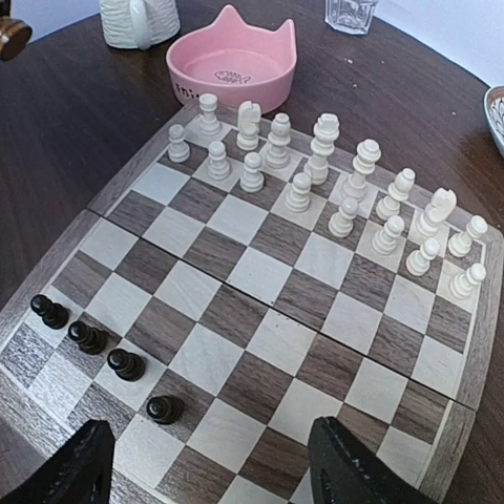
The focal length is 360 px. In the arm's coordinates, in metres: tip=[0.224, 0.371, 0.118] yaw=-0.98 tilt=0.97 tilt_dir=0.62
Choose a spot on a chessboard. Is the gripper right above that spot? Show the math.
Chessboard: pixel (274, 322)
Where the gripper would land: (220, 443)
Error right in the picture ≈ 0.031 m
Error up in the picture ≈ 0.065 m
Picture right, in the arm's axes = (cos(yaw), sin(yaw)) = (cos(-0.98), sin(-0.98)) = (0.557, -0.830)
Picture up, in the arm's axes = (-sin(yaw), cos(yaw)) = (0.830, 0.557)
Move = error right × picture right + error up × picture up = 0.031 × (0.557, -0.830) + 0.065 × (0.830, 0.557) = (0.071, 0.010) m
Goal = tip + move = (0.224, 0.371) + (0.071, 0.010) = (0.295, 0.381) m
Distance to move = √(0.071² + 0.010²) = 0.072 m
Lined up (within 0.02 m)? 0.072 ≥ 0.02, so no
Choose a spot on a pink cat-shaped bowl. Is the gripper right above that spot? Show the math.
Pink cat-shaped bowl: pixel (238, 62)
Where the gripper would land: (220, 443)
Error right in the picture ≈ 0.032 m
Error up in the picture ≈ 0.353 m
Picture right, in the arm's axes = (cos(yaw), sin(yaw)) = (cos(-0.98), sin(-0.98)) = (0.557, -0.830)
Picture up, in the arm's axes = (-sin(yaw), cos(yaw)) = (0.830, 0.557)
Move = error right × picture right + error up × picture up = 0.032 × (0.557, -0.830) + 0.353 × (0.830, 0.557) = (0.311, 0.170) m
Goal = tip + move = (0.224, 0.371) + (0.311, 0.170) = (0.535, 0.541) m
Distance to move = √(0.311² + 0.170²) = 0.354 m
Lined up (within 0.02 m)? 0.354 ≥ 0.02, so no
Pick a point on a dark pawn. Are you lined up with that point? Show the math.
Dark pawn: pixel (129, 366)
Where the gripper would land: (220, 443)
Error right in the picture ≈ -0.043 m
Error up in the picture ≈ 0.037 m
Picture right, in the arm's axes = (cos(yaw), sin(yaw)) = (cos(-0.98), sin(-0.98)) = (0.557, -0.830)
Picture up, in the arm's axes = (-sin(yaw), cos(yaw)) = (0.830, 0.557)
Move = error right × picture right + error up × picture up = -0.043 × (0.557, -0.830) + 0.037 × (0.830, 0.557) = (0.007, 0.056) m
Goal = tip + move = (0.224, 0.371) + (0.007, 0.056) = (0.231, 0.427) m
Distance to move = √(0.007² + 0.056²) = 0.056 m
Lined up (within 0.02 m)? 0.056 ≥ 0.02, so no
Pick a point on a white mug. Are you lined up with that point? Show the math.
White mug: pixel (133, 23)
Where the gripper would land: (220, 443)
Error right in the picture ≈ -0.079 m
Error up in the picture ≈ 0.387 m
Picture right, in the arm's axes = (cos(yaw), sin(yaw)) = (cos(-0.98), sin(-0.98)) = (0.557, -0.830)
Picture up, in the arm's axes = (-sin(yaw), cos(yaw)) = (0.830, 0.557)
Move = error right × picture right + error up × picture up = -0.079 × (0.557, -0.830) + 0.387 × (0.830, 0.557) = (0.277, 0.281) m
Goal = tip + move = (0.224, 0.371) + (0.277, 0.281) = (0.501, 0.652) m
Distance to move = √(0.277² + 0.281²) = 0.395 m
Lined up (within 0.02 m)? 0.395 ≥ 0.02, so no
